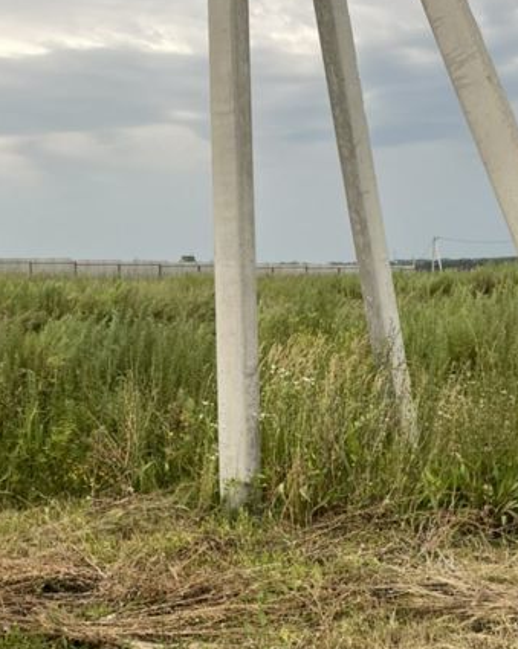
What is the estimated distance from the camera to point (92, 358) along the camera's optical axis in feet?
25.7

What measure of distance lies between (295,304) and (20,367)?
4.15 m

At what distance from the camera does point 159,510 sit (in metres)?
5.78

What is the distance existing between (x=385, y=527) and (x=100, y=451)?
198cm

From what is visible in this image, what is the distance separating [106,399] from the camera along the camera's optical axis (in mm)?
6981

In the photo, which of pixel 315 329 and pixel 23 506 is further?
pixel 315 329

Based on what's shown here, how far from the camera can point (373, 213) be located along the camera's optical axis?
6.50 m

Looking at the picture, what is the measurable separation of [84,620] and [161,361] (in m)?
3.43

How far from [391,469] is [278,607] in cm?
147

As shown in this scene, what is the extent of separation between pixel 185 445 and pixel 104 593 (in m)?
1.83

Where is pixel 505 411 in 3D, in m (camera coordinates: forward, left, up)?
(6.05, -1.41, -0.50)

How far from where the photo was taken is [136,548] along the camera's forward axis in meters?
5.16

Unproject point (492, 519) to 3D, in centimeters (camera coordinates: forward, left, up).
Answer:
(531, -118, -99)

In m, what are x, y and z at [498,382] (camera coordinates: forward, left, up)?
(6.63, -1.50, -0.37)

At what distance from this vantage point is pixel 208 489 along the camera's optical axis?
581cm

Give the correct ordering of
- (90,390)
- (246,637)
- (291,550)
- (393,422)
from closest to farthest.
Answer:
(246,637) → (291,550) → (393,422) → (90,390)

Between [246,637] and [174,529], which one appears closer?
[246,637]

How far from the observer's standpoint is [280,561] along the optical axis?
4879mm

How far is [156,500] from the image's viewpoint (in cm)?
594

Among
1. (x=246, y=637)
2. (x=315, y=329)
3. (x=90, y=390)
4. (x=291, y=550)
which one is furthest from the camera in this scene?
(x=315, y=329)

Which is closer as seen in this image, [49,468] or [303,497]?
[303,497]

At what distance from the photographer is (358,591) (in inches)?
176

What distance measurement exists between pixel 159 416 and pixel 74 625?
254 centimetres
